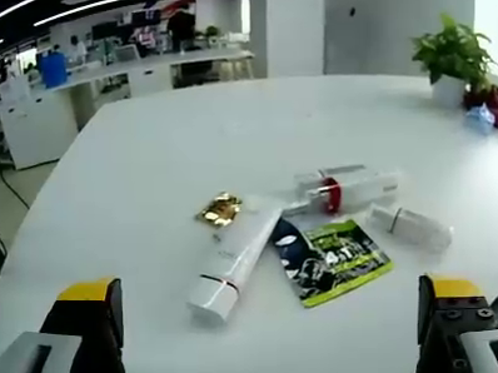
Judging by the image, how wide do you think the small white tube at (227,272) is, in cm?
I'd estimate 4.5 cm.
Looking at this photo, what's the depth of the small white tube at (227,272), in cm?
It's about 24.3 cm away.
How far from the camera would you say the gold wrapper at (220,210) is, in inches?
14.5 in or so.
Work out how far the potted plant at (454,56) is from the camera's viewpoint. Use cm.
70.9 cm or so.
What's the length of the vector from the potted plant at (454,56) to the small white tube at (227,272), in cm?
That's roughly 100.0 cm.
